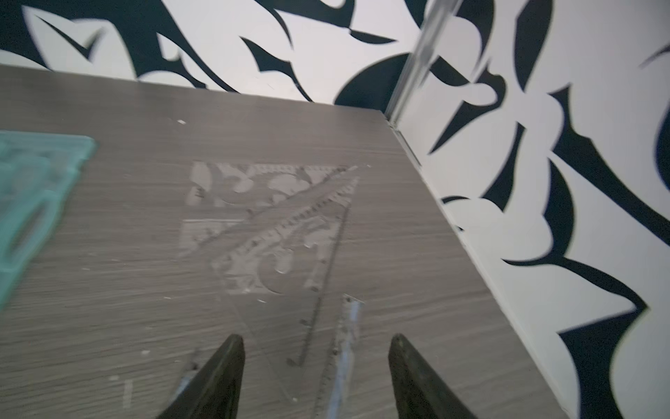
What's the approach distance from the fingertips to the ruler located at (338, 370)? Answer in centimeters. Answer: Roughly 6 centimeters.
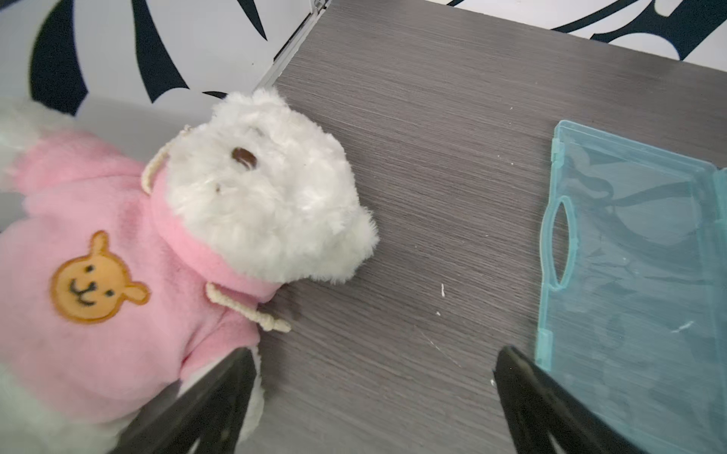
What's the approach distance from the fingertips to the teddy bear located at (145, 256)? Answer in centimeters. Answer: Roughly 4 centimeters.
